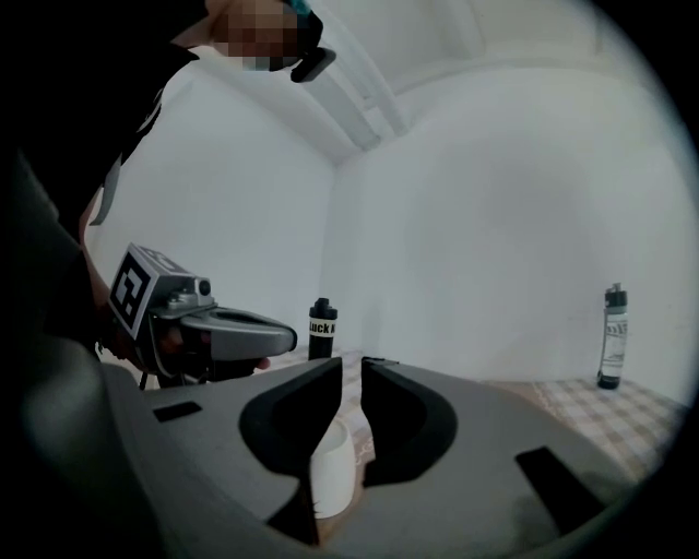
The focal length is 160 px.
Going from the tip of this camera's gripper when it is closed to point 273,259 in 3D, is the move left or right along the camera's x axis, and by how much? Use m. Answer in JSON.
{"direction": "left", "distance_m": 0.326}

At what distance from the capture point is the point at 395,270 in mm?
611

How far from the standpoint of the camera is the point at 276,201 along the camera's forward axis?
691 millimetres

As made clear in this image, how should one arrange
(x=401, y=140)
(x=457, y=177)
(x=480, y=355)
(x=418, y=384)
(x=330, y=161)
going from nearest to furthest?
(x=418, y=384), (x=480, y=355), (x=457, y=177), (x=401, y=140), (x=330, y=161)

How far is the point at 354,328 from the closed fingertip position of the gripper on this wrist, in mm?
593

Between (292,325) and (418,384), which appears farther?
(292,325)

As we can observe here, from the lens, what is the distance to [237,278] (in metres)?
0.56

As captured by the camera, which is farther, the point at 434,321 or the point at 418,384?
the point at 434,321

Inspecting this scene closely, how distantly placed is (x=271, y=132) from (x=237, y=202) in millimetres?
462

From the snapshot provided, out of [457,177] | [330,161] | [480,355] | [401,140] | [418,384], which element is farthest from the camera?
[330,161]

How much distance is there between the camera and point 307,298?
2.624 ft

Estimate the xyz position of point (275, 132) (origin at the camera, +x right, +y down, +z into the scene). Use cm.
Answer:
(-39.4, -76.5, 66.3)

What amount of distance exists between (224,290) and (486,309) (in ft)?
2.87

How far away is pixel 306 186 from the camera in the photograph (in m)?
0.82

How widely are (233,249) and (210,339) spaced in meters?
0.58

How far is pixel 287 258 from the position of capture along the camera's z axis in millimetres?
729

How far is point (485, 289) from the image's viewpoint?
41.3 cm

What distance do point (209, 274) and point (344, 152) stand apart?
1022 millimetres

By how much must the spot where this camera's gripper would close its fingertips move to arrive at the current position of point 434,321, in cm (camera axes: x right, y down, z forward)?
(28.1, 9.5, 38.5)

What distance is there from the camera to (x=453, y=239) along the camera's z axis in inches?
19.55

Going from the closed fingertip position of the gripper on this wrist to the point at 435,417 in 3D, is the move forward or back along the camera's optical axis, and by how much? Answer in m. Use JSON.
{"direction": "back", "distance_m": 0.064}

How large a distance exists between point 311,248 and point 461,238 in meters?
0.68

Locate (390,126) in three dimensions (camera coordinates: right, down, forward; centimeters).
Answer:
(22.5, -83.6, 71.1)

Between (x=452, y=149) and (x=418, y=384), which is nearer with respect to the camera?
(x=418, y=384)

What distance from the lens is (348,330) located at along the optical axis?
69.0 centimetres

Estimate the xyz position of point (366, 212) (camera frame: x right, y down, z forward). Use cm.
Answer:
(7.9, -30.7, 75.5)

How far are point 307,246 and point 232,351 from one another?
74.8 cm
